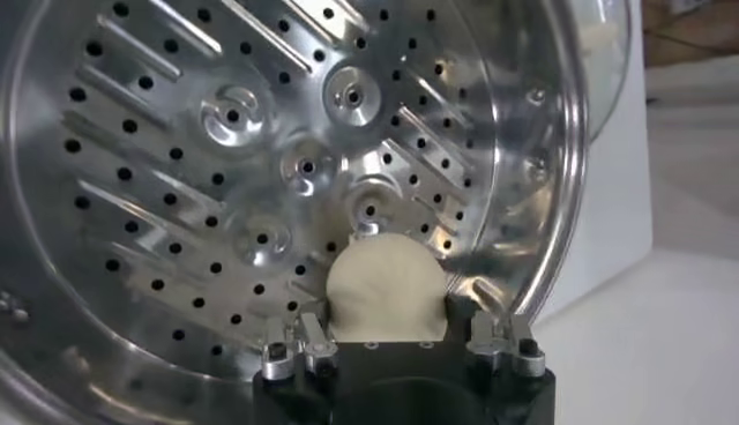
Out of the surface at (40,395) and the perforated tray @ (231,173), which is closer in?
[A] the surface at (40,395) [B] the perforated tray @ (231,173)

A

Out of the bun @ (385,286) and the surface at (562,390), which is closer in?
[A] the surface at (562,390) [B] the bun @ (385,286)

B

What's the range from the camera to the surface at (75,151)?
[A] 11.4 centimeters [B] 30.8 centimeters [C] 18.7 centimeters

C

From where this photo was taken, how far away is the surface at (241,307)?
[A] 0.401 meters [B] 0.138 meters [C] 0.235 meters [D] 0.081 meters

C

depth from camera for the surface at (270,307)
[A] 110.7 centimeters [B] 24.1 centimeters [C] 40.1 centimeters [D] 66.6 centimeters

B

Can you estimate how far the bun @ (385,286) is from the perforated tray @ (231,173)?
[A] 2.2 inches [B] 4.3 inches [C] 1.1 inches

B

